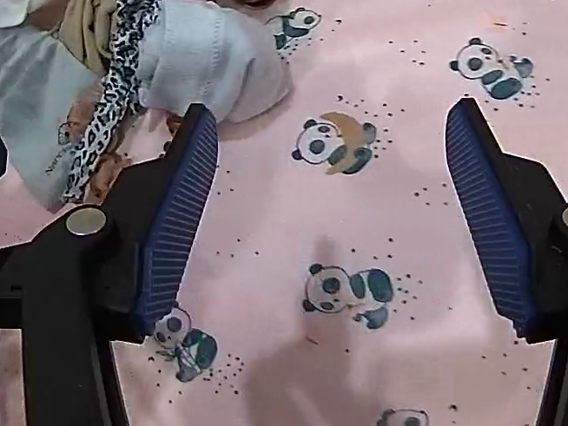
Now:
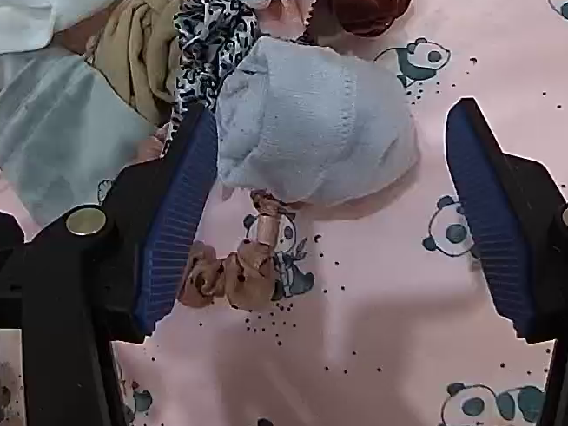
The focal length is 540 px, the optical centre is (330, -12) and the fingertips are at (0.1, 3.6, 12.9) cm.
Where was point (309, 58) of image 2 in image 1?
[191, 9]
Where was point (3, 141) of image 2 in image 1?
out of view
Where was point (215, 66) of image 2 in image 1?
[140, 24]
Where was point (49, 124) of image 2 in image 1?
[23, 83]
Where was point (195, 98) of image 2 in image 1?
[126, 48]
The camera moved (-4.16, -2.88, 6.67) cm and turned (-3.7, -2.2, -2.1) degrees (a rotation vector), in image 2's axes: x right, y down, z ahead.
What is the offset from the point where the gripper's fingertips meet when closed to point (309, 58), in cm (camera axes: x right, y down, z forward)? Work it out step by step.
Same point in image 1: (191, 9)
Lens distortion: small
Corrected for the turn = (191, 9) rotated by (3.7, 2.2, 2.1) degrees = (213, -31)
Shift in x = 213 - 309 = -96 px
Pixels from centre = 213 - 330 = -117 px
Depth = (focal length * move right - pixels from centre * move ahead) / shift = (540 * (-4.16) - (-117) * 6.67) / (-96) = (-2246.4 - (-780.39)) / (-96) = -1466.01 / (-96) = 15.3 cm
Right of the camera = (x - centre x) * depth / focal length = (309 - 330) * 15.3 / 540 = -0.6 cm
Down from the camera = (y - centre y) * depth / focal length = (58 - (-12)) * 15.3 / 540 = 2.0 cm
From the fingertips = (right, down, depth) - fingertips = (-0.6, 2.0, 15.3) - (0.1, 3.6, 12.9) = (-0.7, -1.6, 2.4) cm
Between the fingers? no
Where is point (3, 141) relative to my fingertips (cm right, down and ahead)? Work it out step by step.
Same point in image 1: out of view, so can't triangulate
Estimated depth: about 20.0 cm
Right of the camera: about -14.5 cm
Down from the camera: about 6.8 cm
From the fingertips = (right, down, depth) - fingertips = (-14.5, 6.8, 20.0) - (0.1, 3.6, 12.9) = (-14.6, 3.2, 7.1) cm
Between the fingers? no
